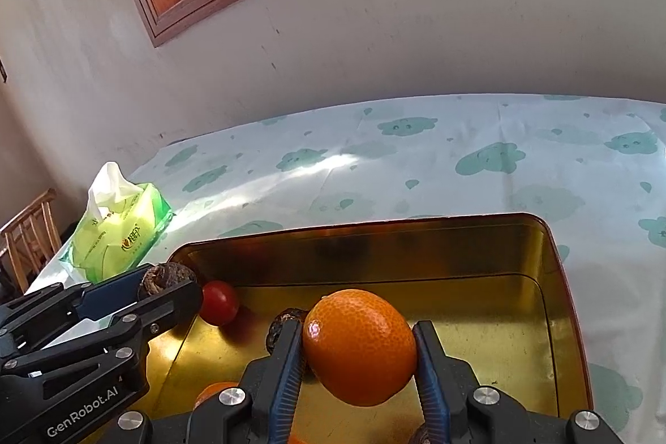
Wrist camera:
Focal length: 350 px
Do you know how wide the orange at [357, 340] is? In cm, please. Answer in JSON.

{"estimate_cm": 3.9}

Which is nearer in depth, the orange at [357, 340] or the red cherry tomato? Answer in JSON.

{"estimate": "orange"}

